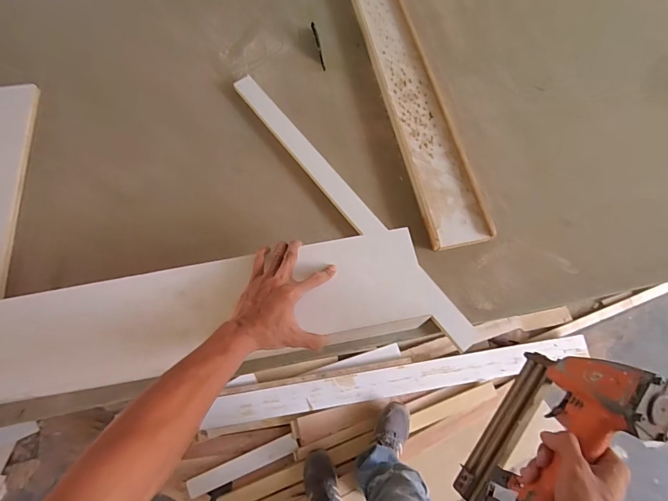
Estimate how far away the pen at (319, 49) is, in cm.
89.5
